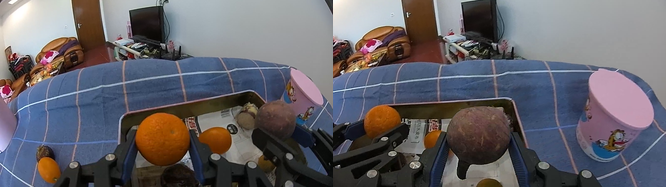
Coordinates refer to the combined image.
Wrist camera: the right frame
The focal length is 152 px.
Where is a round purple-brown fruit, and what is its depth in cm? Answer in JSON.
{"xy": [479, 135], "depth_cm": 8.9}
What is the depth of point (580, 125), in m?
0.165
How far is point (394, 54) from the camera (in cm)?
273.4
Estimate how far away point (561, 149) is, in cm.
16.7
